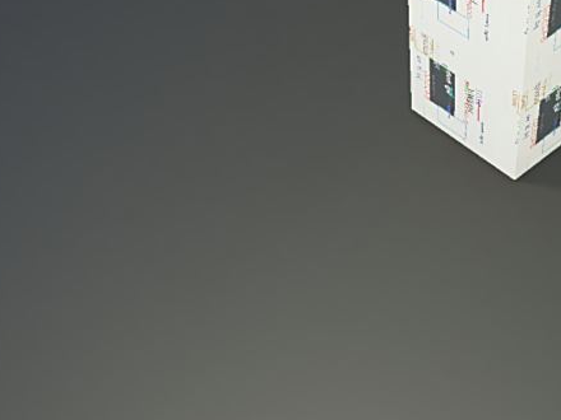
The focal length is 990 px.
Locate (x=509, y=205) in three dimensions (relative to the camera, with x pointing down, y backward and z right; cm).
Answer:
(-0.2, -46.0, 10.7)

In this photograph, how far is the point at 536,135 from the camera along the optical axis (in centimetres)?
45.7

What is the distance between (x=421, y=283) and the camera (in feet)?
1.435

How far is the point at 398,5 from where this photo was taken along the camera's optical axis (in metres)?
0.564

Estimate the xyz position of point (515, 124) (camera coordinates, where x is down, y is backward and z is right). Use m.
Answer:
(-0.039, -0.442, 0.106)

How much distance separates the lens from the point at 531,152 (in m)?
0.463

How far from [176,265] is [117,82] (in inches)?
5.46

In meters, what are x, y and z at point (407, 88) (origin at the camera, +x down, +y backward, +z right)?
(-0.064, -0.519, 0.067)

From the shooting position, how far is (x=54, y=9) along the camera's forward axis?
60.1 cm

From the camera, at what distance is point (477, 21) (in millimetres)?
422

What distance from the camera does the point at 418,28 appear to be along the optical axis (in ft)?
1.514

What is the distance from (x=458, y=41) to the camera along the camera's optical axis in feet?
1.450

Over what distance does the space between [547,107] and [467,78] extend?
0.039 metres

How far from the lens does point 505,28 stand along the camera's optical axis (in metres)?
0.410
